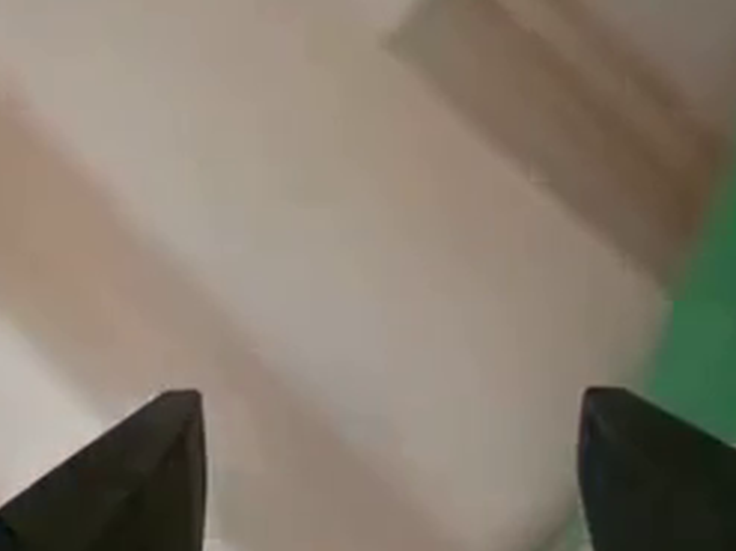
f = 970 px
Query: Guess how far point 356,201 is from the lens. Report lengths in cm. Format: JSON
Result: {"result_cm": 14.2}
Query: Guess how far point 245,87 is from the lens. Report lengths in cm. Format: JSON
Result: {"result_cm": 14.3}
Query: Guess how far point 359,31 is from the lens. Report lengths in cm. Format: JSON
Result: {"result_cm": 13.4}
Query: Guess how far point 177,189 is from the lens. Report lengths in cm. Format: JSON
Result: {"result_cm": 15.4}
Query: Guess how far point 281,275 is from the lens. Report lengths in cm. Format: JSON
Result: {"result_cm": 15.2}
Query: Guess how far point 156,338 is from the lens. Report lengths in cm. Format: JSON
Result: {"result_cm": 16.5}
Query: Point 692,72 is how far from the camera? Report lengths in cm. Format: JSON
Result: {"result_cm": 12.0}
